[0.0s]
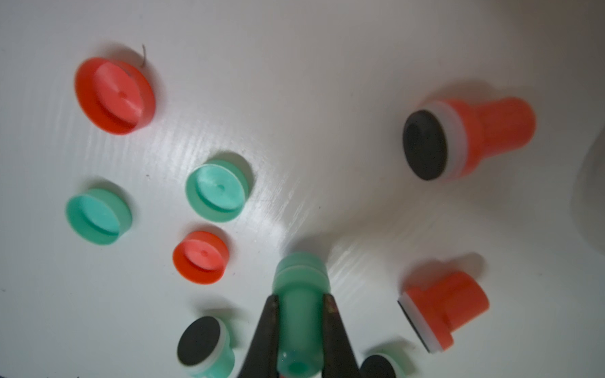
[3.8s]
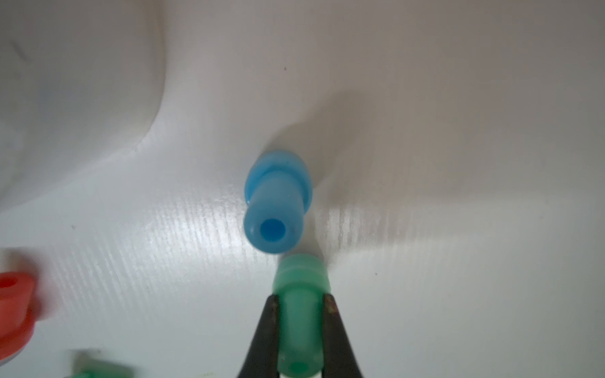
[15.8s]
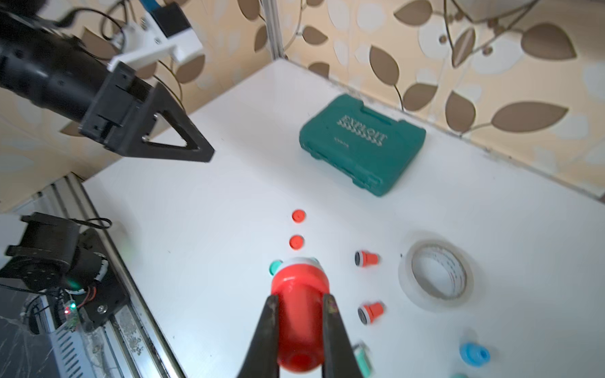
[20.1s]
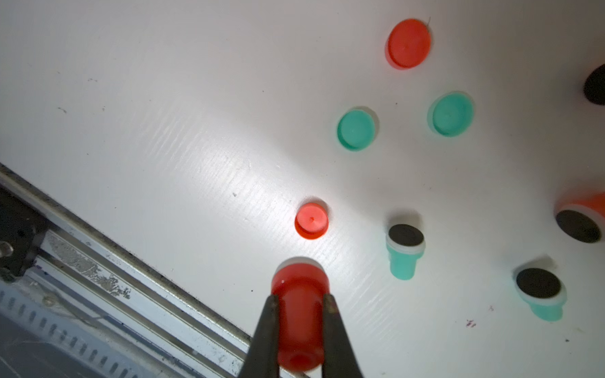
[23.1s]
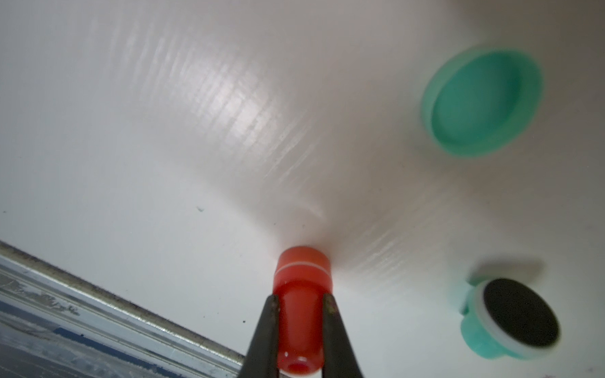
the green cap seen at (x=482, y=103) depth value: 2.5 inches.
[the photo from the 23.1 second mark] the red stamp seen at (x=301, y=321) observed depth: 3.0 inches.
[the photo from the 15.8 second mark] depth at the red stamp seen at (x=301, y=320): 3.4 inches.
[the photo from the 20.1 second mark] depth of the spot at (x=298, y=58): 6.0 inches.
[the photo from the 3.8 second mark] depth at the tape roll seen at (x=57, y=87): 3.0 inches.
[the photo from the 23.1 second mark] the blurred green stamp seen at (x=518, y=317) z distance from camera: 3.5 inches.
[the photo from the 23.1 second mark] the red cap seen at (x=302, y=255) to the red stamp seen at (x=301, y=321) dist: 0.9 inches.
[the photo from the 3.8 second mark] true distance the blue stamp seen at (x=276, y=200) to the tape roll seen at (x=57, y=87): 3.4 inches.
